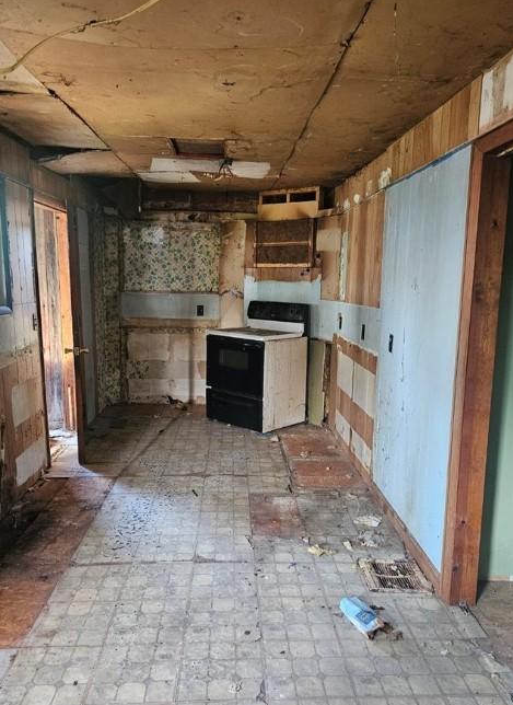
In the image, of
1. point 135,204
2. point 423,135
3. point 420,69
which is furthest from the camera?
point 135,204

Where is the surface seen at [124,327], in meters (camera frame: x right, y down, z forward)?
(-1.51, -0.28, 5.18)

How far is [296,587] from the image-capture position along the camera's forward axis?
7.18 ft

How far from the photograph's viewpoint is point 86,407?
4429mm

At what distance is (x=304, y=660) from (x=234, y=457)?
204 cm

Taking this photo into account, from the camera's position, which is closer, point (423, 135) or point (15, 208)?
point (423, 135)

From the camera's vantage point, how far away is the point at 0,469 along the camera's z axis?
2.68 m

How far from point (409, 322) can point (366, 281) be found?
91 cm

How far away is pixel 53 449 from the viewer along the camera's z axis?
12.5ft

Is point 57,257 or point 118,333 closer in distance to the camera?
point 57,257

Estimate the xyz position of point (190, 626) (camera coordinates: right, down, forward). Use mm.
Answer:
(-277, 1153, 1932)

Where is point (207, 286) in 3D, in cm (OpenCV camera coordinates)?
(-56, -76, 517)

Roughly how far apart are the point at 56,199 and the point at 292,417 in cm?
284

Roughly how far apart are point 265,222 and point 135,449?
2.59m

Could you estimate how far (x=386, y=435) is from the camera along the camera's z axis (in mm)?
2890

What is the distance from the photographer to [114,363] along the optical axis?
17.1ft

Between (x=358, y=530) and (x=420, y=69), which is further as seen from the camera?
(x=358, y=530)

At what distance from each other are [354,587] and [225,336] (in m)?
2.69

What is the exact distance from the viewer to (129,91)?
200 centimetres

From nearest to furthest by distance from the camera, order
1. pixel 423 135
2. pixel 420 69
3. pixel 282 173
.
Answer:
pixel 420 69 < pixel 423 135 < pixel 282 173

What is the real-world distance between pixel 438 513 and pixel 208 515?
1.35 meters

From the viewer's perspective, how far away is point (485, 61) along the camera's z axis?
1680mm

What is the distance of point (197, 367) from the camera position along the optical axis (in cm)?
528
